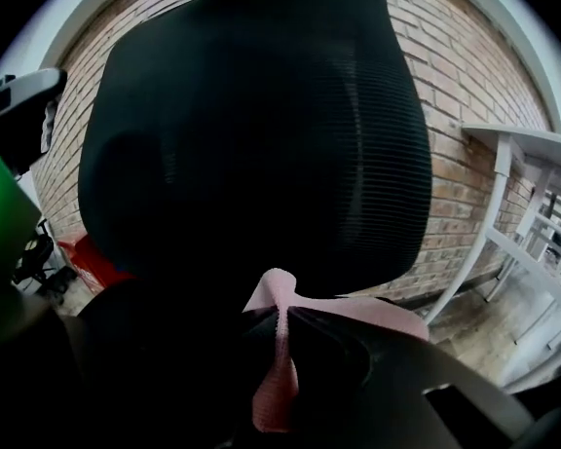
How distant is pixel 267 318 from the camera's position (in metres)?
0.09

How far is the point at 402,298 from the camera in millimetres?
489

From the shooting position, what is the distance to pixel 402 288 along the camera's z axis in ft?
1.52

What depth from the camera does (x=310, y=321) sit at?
83 millimetres

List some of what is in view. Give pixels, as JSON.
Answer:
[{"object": "cloth", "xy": [380, 314]}]

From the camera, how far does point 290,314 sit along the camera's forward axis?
0.326 feet

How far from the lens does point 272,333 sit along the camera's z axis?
3.71 inches
